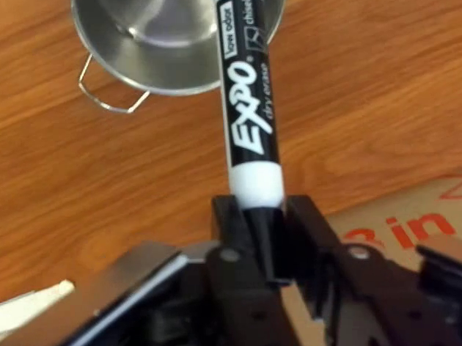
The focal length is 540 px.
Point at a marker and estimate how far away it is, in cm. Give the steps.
Position in the image: (255, 176)
Opposite edges: (224, 121), (274, 116)
Size in pixels = √((274 - 224)² + (121 - 116)²) = 50 px
Physical size ≈ 1.6 cm
Distance from the camera = focal length · physical size / size in pixels = 540 · 1.6 / 50 = 17.3 cm
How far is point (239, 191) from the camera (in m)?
0.17
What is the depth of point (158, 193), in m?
0.36
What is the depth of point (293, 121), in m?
0.34
